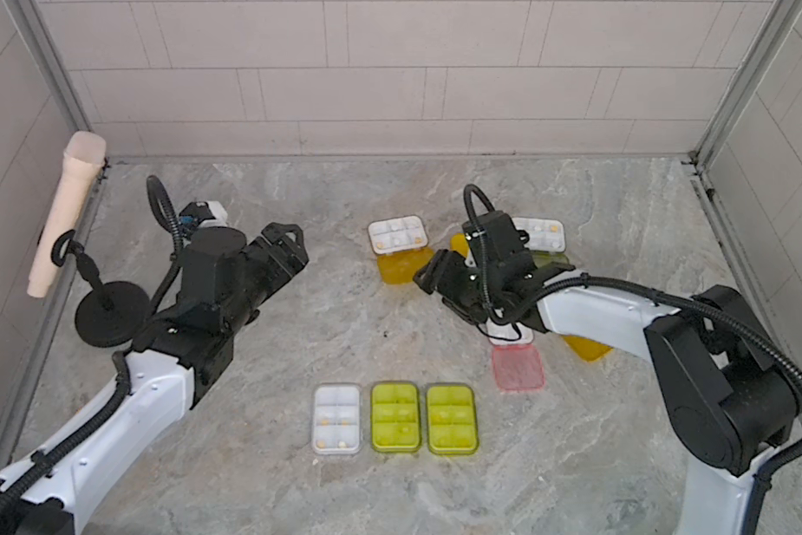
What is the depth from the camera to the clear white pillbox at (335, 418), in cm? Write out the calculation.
True size ≈ 10.5 cm
Edge pixels: (335, 379), (335, 457)
Size in the image = 457 - 379 = 78 px
Focal length ≈ 640 px
Distance from the camera = focal length × true size / size in the image = 640 × 10.5 / 78 = 86.2 cm
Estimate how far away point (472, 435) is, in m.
0.876
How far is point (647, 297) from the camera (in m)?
0.594
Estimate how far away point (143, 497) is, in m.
0.828
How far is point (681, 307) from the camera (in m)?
0.547
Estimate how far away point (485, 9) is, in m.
1.031
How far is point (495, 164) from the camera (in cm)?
123.1
